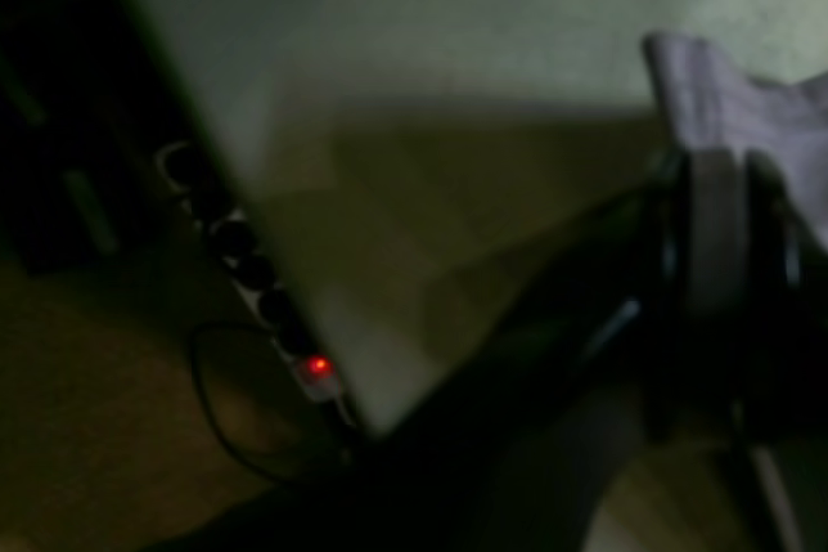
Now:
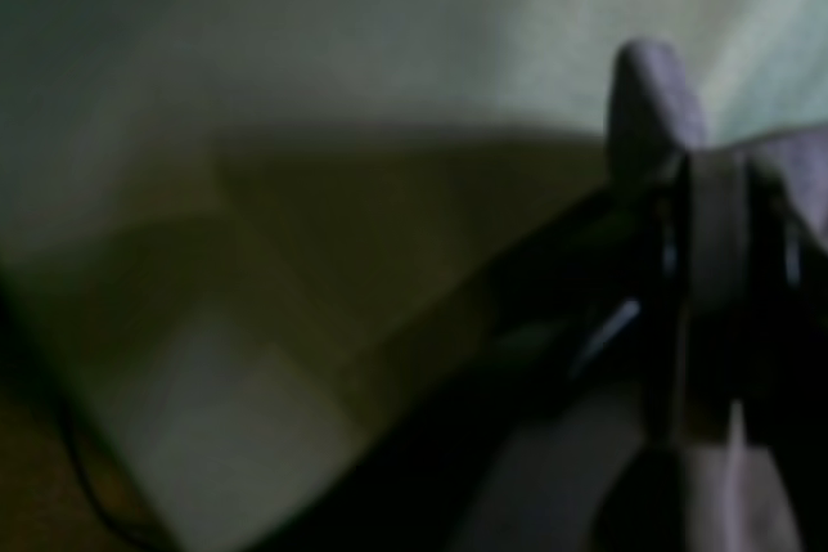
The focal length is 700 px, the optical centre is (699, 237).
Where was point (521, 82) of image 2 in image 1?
out of view
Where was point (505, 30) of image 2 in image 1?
out of view
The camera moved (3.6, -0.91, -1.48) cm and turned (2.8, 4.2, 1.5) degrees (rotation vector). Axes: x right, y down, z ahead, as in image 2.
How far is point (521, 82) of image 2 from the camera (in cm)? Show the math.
Match in image 1: out of view, so can't triangulate
Estimated depth ≈ 19.3 cm
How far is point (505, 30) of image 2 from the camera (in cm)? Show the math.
Match in image 1: out of view, so can't triangulate
Estimated depth ≈ 19.0 cm
